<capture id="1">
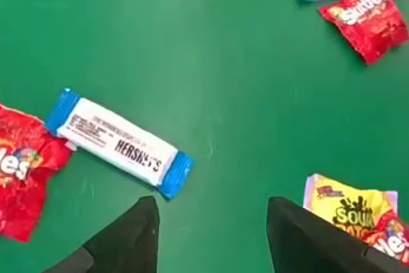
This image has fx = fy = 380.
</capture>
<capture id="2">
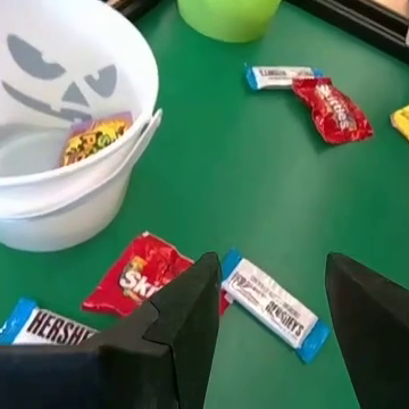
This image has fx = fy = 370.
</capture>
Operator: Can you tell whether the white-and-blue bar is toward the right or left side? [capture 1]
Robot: Left.
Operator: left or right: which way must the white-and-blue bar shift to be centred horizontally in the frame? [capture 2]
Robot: Left.
